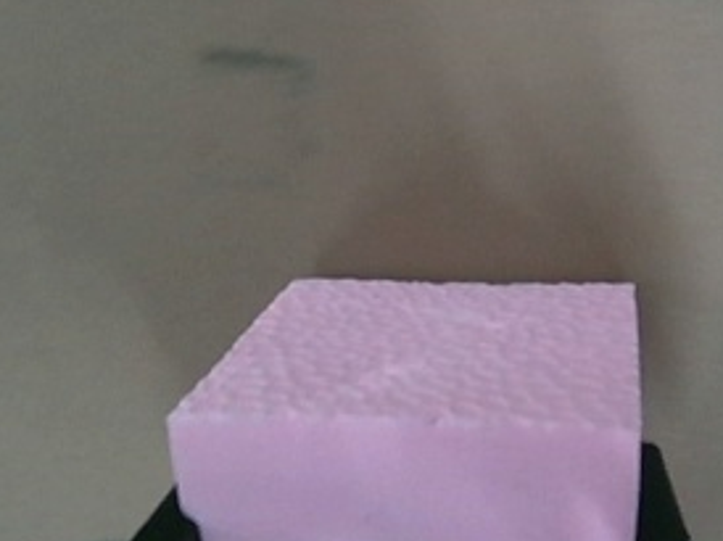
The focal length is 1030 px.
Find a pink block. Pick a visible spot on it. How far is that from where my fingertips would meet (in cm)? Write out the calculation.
Where the fingertips would meet: pixel (429, 530), depth: about 16.4 cm
Pink block: pixel (407, 460), depth: about 12.7 cm
Ahead = object depth - fingertip depth = 12.7 - 16.4 = -3.7 cm
Right of the fingertips: about 0.0 cm
Down from the fingertips: about -2.3 cm
Distance = sqrt(ahead^2 + right^2 + down^2) = sqrt((-3.7)^2 + 0.0^2 + (-2.3)^2) = 4.4 cm
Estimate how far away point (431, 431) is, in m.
0.13
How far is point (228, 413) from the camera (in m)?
0.13
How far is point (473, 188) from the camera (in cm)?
17.7
